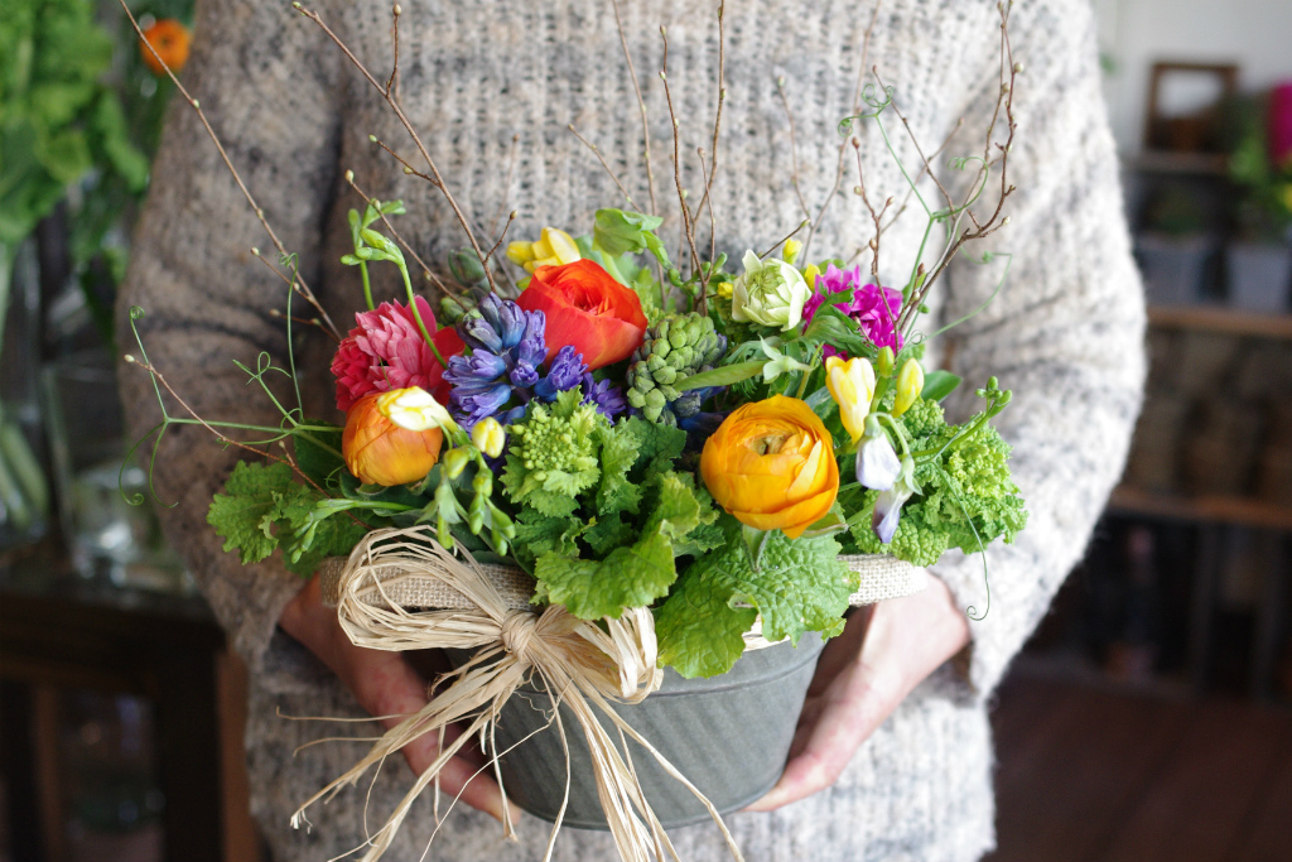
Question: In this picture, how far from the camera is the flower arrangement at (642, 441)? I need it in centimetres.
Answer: 61.9 centimetres

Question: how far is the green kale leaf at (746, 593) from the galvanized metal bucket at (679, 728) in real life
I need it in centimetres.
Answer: 9.4 centimetres

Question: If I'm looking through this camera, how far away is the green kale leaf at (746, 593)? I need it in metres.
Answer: 0.608 metres

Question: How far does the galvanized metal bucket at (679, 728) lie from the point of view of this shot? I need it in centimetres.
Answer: 67.2 centimetres

